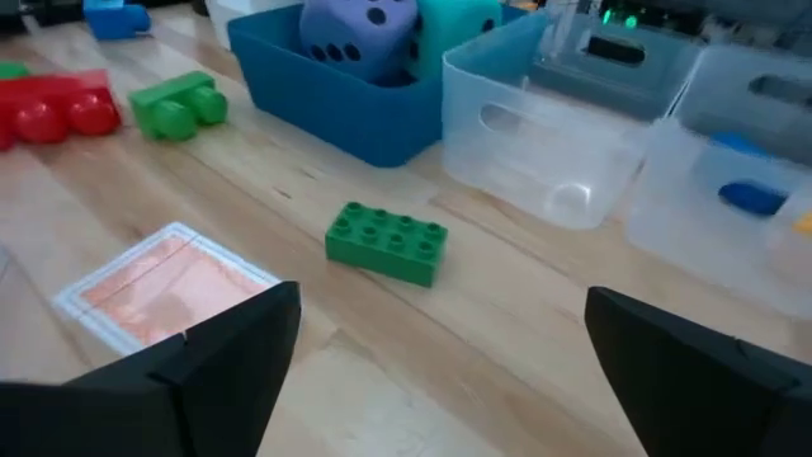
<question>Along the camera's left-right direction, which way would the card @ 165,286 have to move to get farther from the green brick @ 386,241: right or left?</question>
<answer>left</answer>
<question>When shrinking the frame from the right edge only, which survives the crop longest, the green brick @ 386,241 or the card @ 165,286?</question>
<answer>the card</answer>
